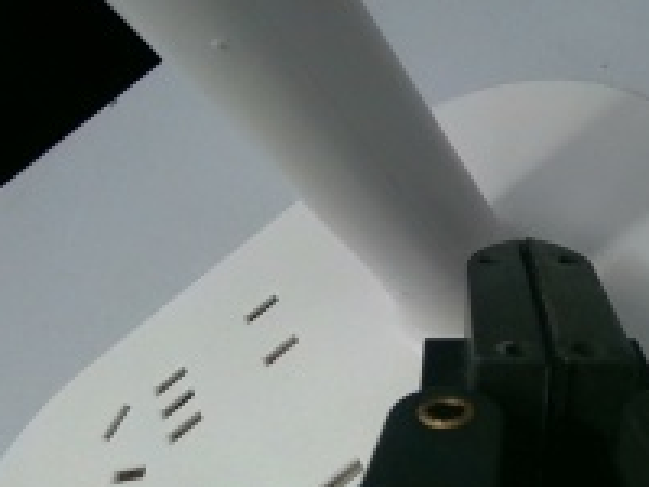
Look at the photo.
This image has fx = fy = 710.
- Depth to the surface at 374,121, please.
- 89 mm
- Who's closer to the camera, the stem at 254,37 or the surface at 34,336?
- the stem at 254,37
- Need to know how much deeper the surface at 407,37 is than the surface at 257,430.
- 101 mm
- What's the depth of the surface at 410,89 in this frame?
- 93 mm
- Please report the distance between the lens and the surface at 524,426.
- 70 mm
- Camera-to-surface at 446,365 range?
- 86 mm
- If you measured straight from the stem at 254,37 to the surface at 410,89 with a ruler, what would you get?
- 25 mm
